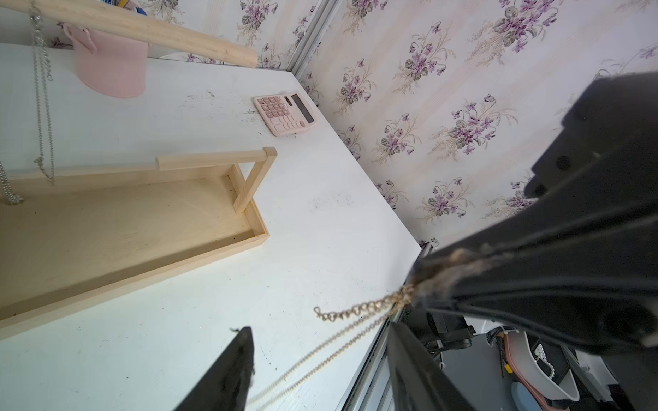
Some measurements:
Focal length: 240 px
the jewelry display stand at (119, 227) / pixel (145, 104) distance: 23.4 centimeters
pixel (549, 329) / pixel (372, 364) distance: 43.1 centimeters
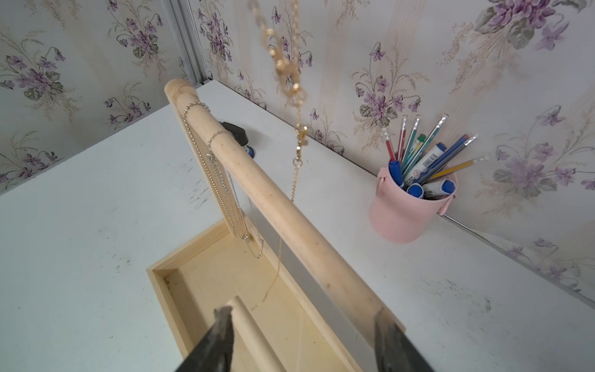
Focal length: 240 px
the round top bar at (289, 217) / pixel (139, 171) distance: 46.7 centimeters
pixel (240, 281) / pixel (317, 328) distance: 12.6 centimeters
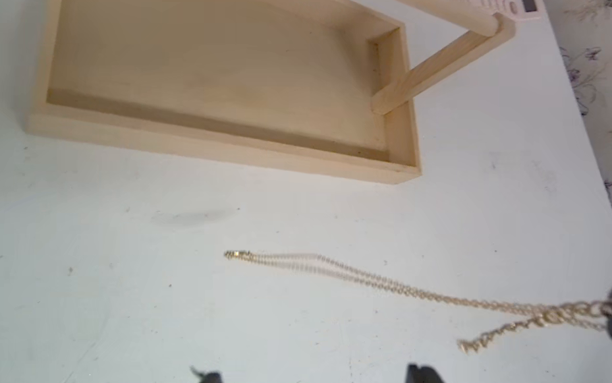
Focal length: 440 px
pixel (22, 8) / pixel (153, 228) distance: 15.5 centimeters
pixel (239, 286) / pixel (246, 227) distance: 4.0 centimeters
